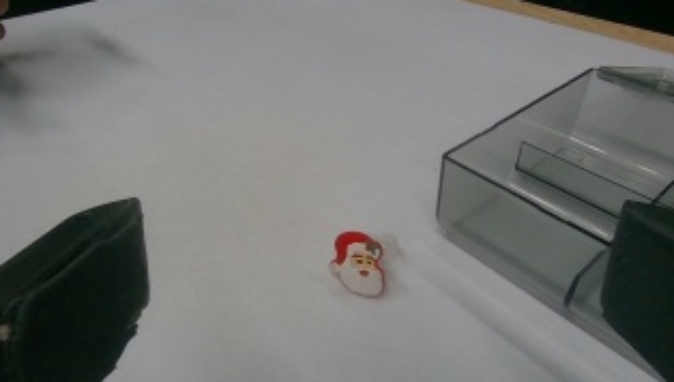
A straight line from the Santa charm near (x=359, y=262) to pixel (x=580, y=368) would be 8.4 cm long.
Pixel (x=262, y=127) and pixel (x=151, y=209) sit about 9.0 cm from each other.
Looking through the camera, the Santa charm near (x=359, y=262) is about 18.2 cm away.
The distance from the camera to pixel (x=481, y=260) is 20.0 cm.
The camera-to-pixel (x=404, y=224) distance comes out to 22.0 cm.
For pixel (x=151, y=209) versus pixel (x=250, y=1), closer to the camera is pixel (x=151, y=209).
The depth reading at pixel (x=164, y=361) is 16.7 cm.
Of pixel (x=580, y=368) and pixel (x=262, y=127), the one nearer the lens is pixel (x=580, y=368).
